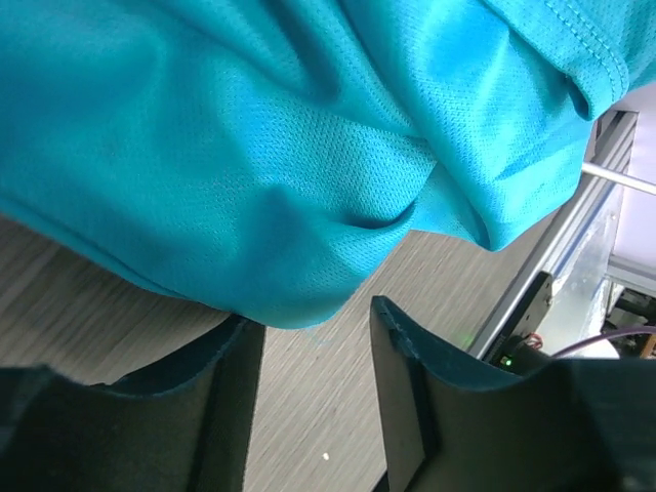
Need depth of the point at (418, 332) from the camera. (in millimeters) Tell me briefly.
Maybe 104 mm.
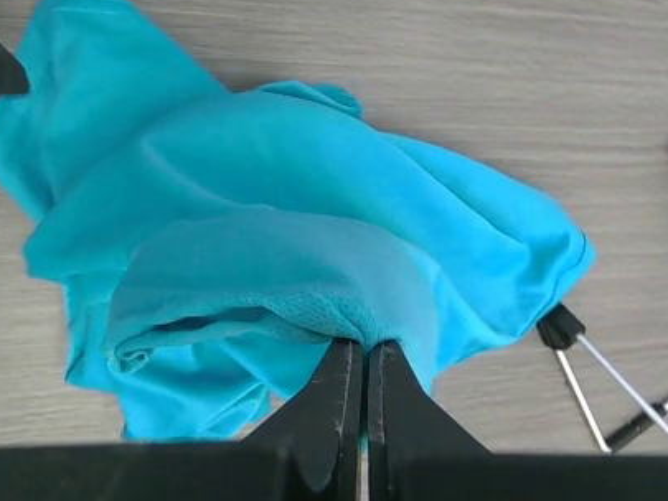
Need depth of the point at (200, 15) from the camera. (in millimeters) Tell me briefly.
Maybe 361 mm.
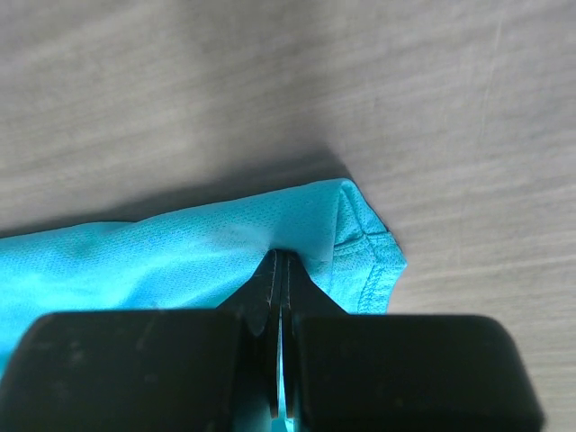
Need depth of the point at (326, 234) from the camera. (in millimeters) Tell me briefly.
Maybe 130 mm.
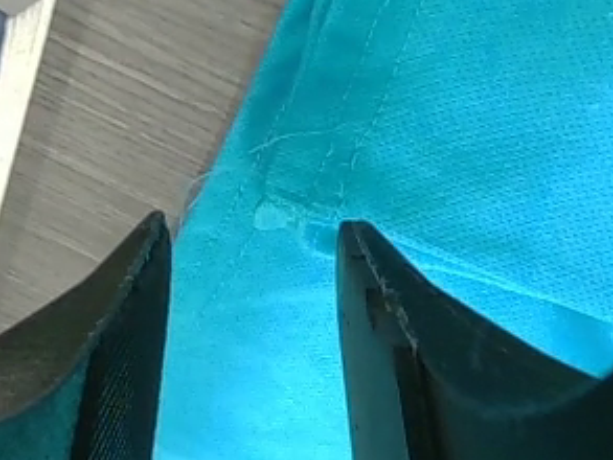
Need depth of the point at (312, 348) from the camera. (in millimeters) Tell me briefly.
Maybe 244 mm.
